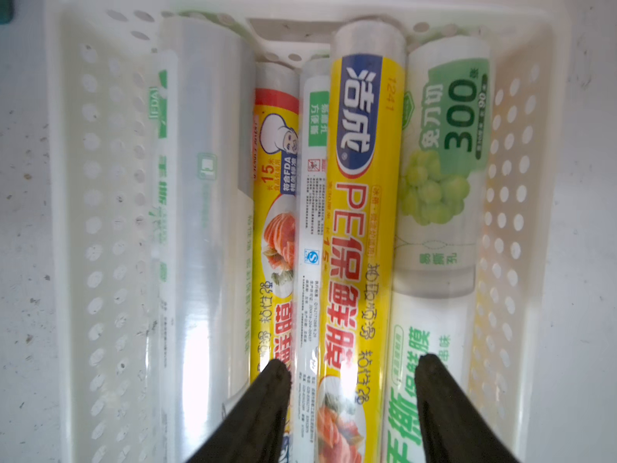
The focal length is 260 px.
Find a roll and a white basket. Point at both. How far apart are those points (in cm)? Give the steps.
Roll: at (366, 76), depth ≈ 13.4 cm
White basket: at (101, 36), depth ≈ 14.3 cm
Difference across the image ≈ 14.8 cm
Depth difference = 14.3 - 13.4 = 0.9 cm
Straight-line distance = √(difference across the image² + depth difference²) = √(14.8² + 0.9²) = 14.8 cm
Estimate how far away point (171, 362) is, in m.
0.142
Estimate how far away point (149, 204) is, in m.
0.180
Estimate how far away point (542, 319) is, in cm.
21.8
